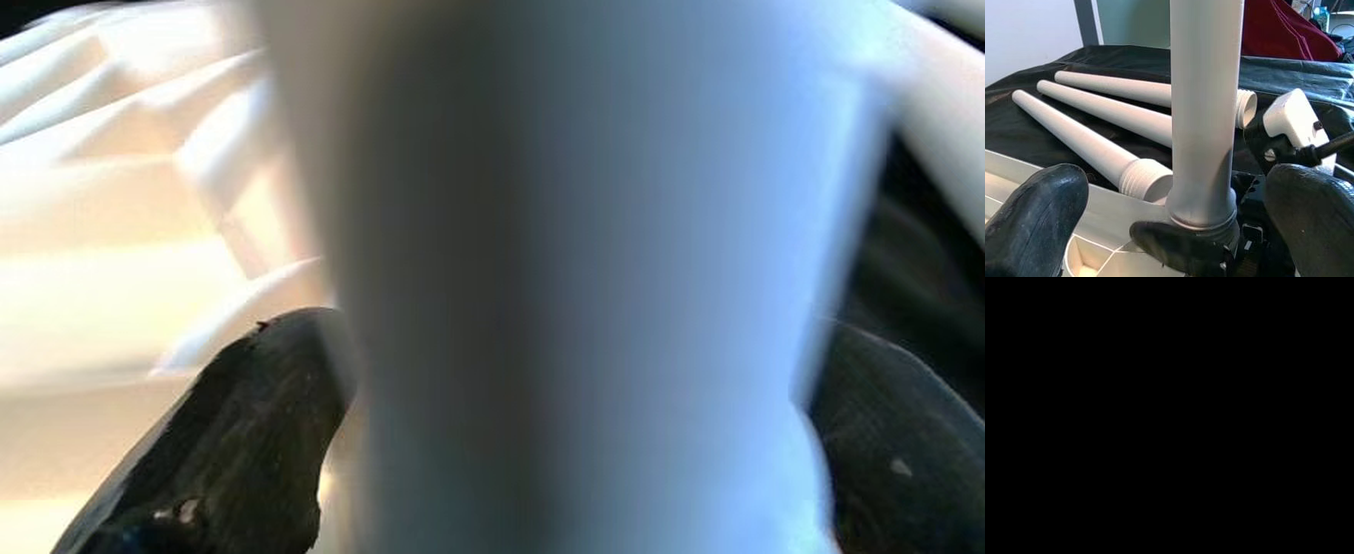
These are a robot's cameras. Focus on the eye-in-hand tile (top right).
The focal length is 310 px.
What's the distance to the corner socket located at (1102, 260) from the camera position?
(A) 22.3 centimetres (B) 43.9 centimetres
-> A
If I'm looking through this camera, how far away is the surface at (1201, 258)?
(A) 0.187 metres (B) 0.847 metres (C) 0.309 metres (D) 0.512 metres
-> A
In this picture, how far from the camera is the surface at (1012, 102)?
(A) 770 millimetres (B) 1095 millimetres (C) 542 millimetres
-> C
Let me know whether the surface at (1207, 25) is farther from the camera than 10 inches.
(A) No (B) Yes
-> A
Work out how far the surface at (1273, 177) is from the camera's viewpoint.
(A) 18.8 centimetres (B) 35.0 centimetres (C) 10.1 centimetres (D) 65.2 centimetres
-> C
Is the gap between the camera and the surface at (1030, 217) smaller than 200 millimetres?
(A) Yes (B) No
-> A
